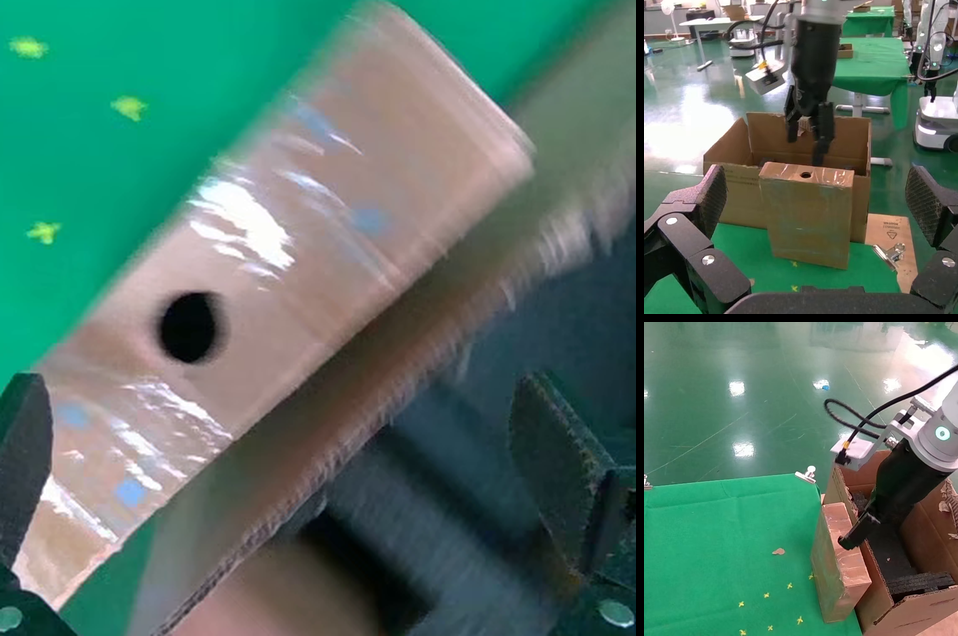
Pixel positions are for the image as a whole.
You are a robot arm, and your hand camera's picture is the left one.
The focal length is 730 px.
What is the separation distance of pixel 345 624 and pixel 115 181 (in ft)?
1.082

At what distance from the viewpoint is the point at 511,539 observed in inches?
19.28

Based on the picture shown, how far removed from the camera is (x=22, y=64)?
0.391m

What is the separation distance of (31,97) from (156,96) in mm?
71

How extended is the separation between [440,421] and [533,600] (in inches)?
4.89

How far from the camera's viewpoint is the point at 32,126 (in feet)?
1.314

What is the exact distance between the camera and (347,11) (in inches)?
15.47

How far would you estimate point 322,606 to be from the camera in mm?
492

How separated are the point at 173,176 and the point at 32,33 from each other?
10.6cm

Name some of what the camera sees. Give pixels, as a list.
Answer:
- cardboard box [275, 292]

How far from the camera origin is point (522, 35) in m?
0.400

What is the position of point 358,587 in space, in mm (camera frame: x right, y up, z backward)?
(27, -185, -501)

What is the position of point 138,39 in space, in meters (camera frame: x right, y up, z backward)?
(-0.098, 0.150, -0.391)

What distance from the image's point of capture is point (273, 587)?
0.483m

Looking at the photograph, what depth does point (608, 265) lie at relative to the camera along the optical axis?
0.451 m
